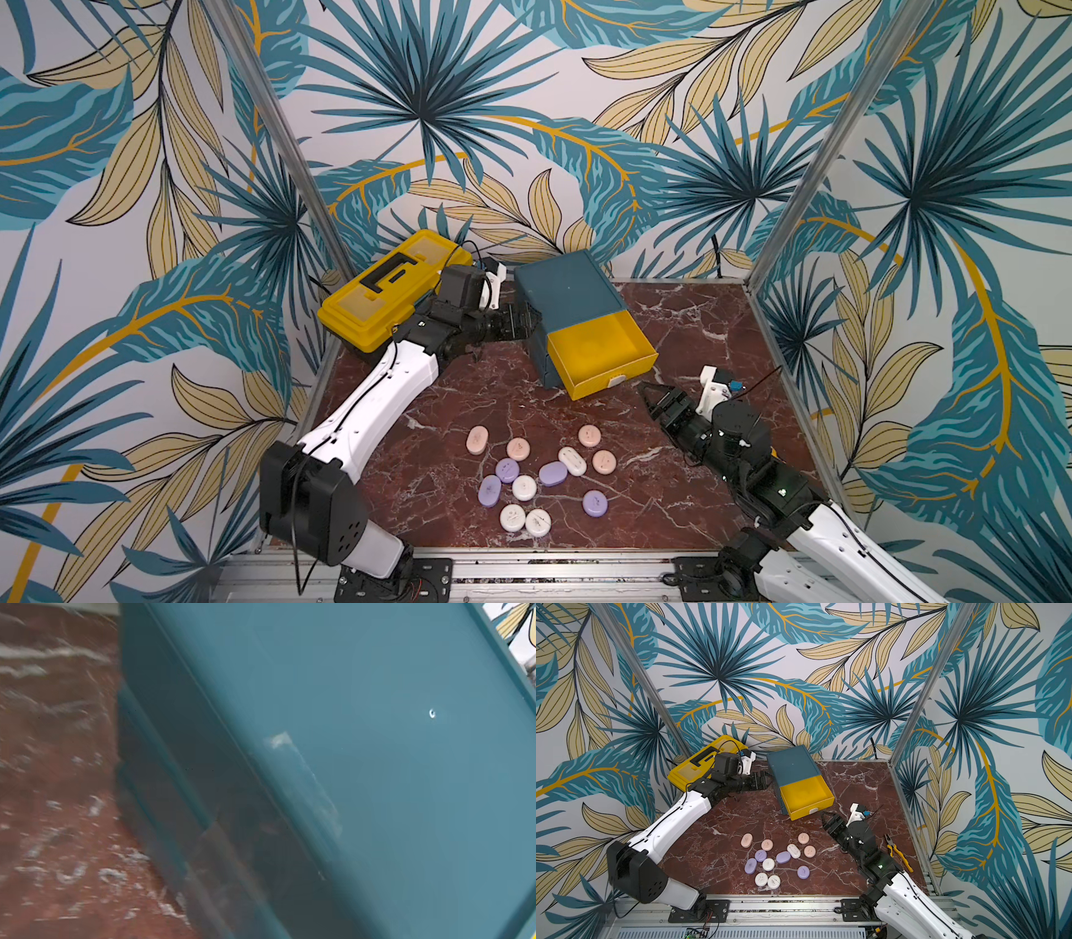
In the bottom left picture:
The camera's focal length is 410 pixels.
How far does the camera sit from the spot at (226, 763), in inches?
Its depth is about 7 in.
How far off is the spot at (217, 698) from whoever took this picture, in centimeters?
Approximately 16 cm.
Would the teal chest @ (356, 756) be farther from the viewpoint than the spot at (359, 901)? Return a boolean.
true
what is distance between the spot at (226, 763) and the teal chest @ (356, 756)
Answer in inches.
That's roughly 2 in.
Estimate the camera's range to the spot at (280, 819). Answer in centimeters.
Close to 15 cm.
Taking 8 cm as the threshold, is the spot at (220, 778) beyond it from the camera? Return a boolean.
true
